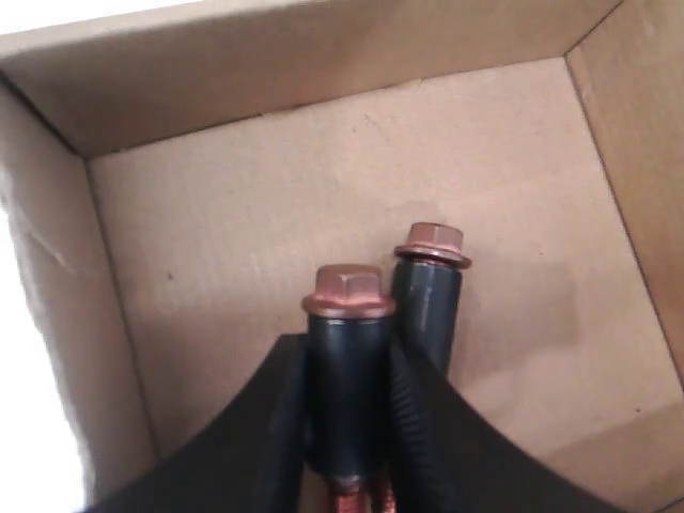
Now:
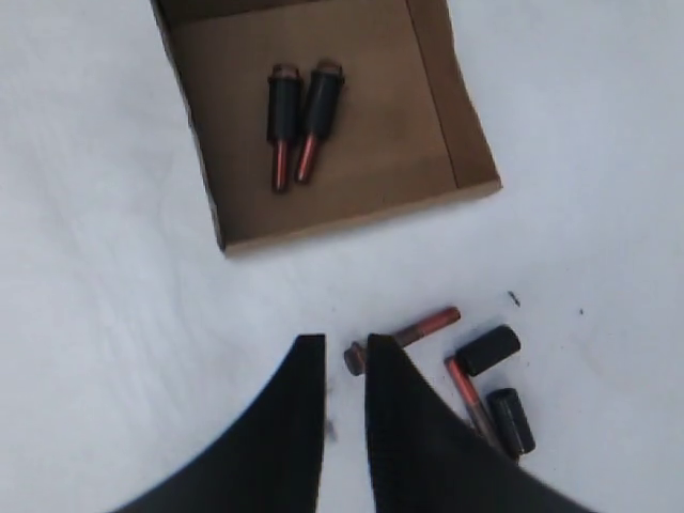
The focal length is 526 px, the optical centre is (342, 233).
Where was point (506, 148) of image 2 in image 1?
out of view
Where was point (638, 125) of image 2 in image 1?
out of view
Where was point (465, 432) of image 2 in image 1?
on the gripper
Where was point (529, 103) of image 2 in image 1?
out of view
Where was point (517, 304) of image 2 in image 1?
out of view
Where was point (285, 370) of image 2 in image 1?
on the gripper
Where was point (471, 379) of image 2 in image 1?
out of view
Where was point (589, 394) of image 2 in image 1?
out of view
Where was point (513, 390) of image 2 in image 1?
out of view
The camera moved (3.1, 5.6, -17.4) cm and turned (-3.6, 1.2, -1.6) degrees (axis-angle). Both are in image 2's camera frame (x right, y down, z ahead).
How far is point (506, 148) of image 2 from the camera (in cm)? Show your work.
In image 1: out of view, so can't triangulate
Depth ≈ 35.5 cm
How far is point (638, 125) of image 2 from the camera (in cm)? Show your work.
In image 1: out of view, so can't triangulate
Depth ≈ 38.0 cm
